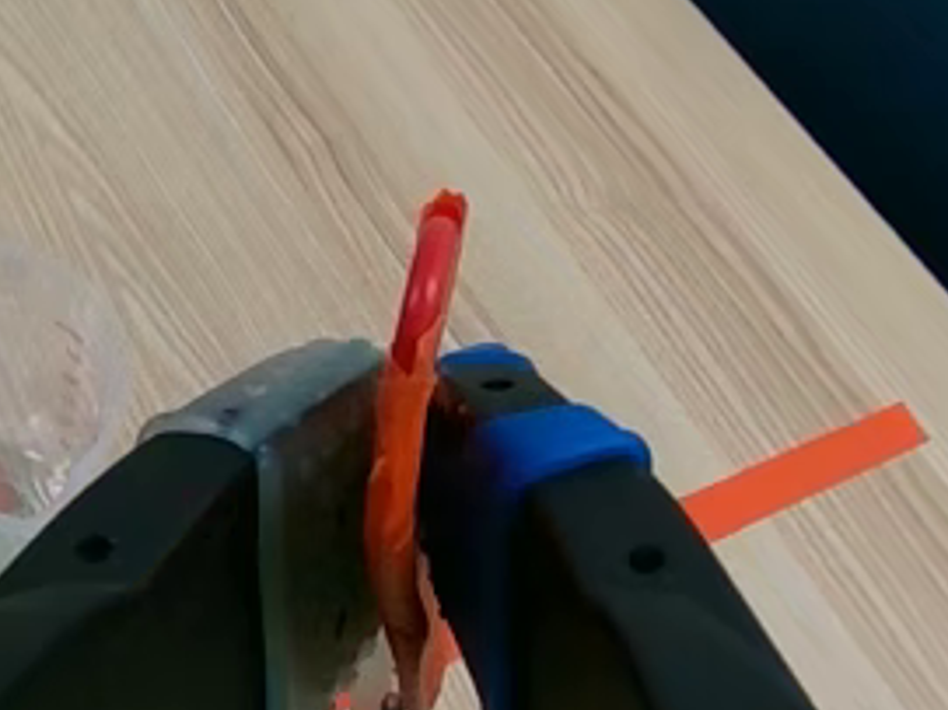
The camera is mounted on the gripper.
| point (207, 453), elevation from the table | 0.311 metres. |
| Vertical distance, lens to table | 0.399 metres. |
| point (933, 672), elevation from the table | 0.000 metres. |
